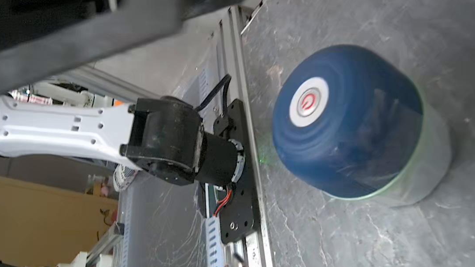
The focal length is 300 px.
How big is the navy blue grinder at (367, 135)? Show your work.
Physical size: about 12.8 cm
Endpoints: (285, 80), (438, 184)
Size in the image = sqrt((438 - 285)^2 + (184 - 80)^2) = 185 px
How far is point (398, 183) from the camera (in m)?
0.191
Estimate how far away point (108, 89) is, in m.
0.656
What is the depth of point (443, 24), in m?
0.239
